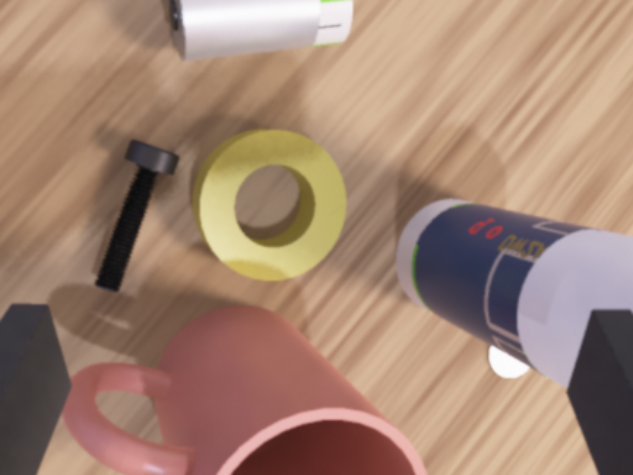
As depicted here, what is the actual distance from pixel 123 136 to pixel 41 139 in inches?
1.14

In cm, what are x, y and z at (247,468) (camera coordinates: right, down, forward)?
(-2.8, 9.3, 27.5)

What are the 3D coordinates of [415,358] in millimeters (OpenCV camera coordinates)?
(45, 55, 307)

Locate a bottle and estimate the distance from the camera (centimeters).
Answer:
(556,288), 20.0 centimeters

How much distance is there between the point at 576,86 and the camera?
0.31 m

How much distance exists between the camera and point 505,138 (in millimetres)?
303

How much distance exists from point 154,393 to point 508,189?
0.18m

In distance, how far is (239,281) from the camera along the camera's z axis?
0.27 metres

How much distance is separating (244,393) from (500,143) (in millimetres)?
173

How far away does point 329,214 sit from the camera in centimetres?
26.2

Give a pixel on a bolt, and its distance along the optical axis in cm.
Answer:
(133, 211), 24.3 cm

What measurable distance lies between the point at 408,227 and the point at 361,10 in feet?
0.30

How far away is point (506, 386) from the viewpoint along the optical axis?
0.33 m

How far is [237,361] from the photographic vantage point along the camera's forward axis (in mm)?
218

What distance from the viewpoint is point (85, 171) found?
0.25 metres

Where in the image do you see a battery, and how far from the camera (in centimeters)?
(258, 5), 22.6 centimeters

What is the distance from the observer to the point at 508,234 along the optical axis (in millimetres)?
235
